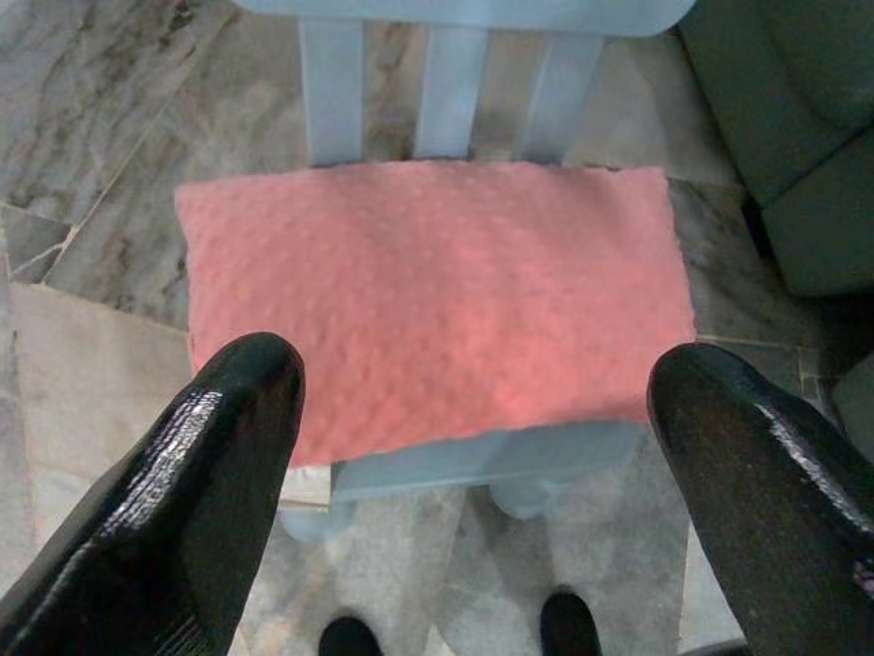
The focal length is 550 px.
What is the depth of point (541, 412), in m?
0.399
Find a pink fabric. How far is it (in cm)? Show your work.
Location: (456, 299)
Opposite edges: (190, 330), (684, 274)
Size in pixels = √((684 − 190)² + (330 − 274)²) = 497 px
Actual size ≈ 37.9 cm
Depth = focal length × actual size / size in pixels = 550 × 37.9 / 497 = 41.9 cm
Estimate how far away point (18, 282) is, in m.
0.723
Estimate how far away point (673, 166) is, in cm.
96.1
